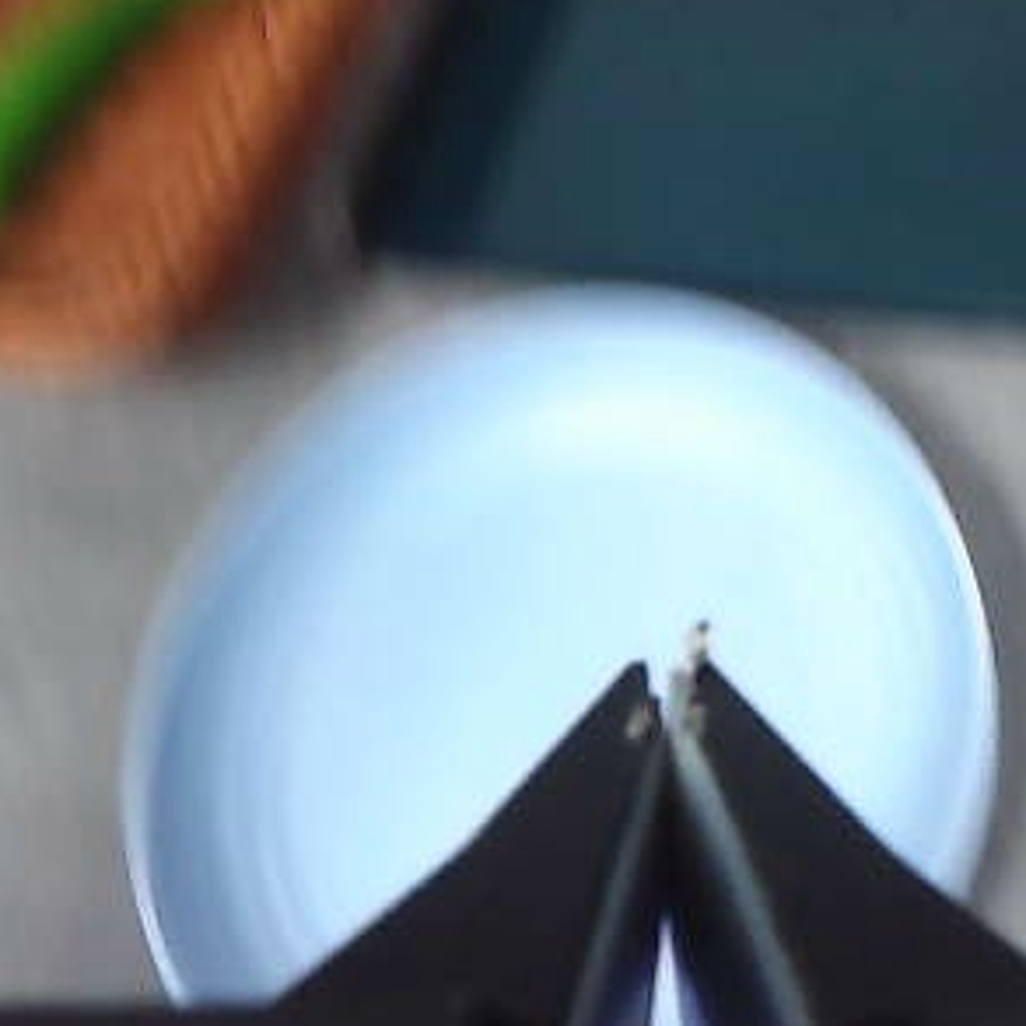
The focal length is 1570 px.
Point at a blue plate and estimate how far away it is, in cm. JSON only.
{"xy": [435, 579], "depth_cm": 39.8}
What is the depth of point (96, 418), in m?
0.455
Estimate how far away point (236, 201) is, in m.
0.413
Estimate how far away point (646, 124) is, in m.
0.435
